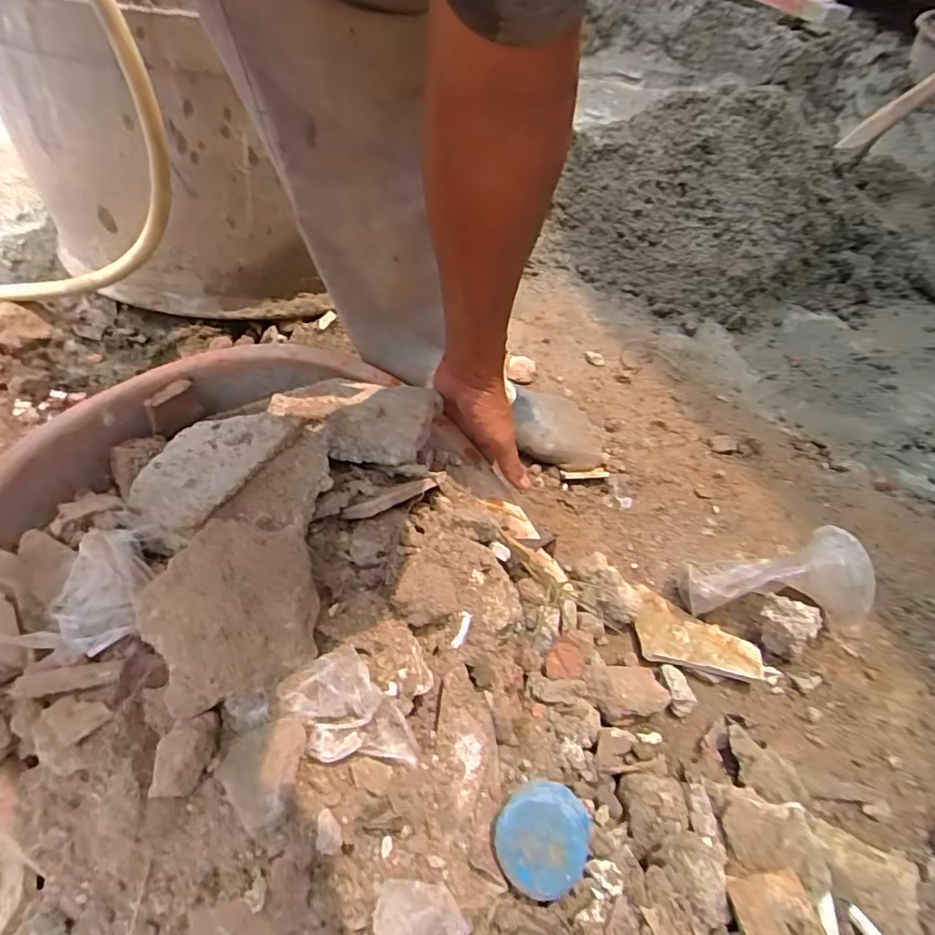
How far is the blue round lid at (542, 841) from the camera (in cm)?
34.2
